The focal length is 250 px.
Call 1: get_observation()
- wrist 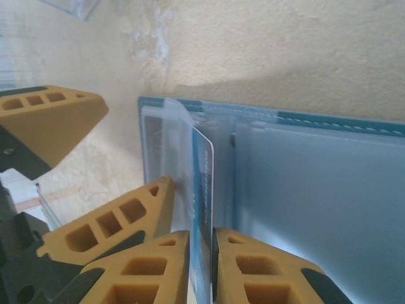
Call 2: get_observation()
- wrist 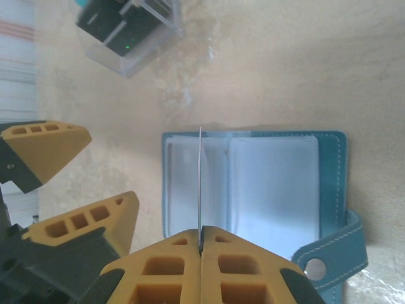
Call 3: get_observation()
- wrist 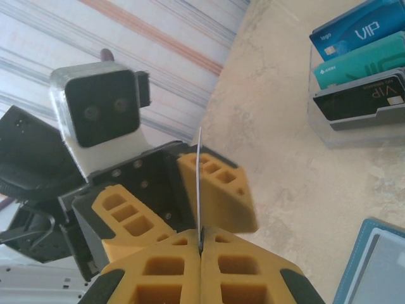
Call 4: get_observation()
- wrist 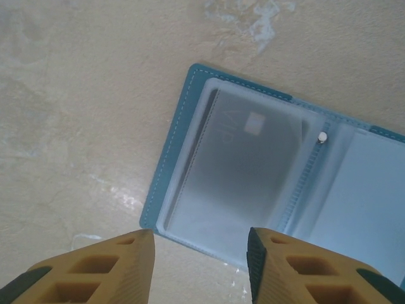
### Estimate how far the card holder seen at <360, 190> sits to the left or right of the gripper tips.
Roughly 8.4 centimetres to the right.

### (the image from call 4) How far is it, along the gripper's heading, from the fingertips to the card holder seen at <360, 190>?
Around 4.1 centimetres forward.

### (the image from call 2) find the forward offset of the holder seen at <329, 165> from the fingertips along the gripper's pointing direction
About 5.0 centimetres.

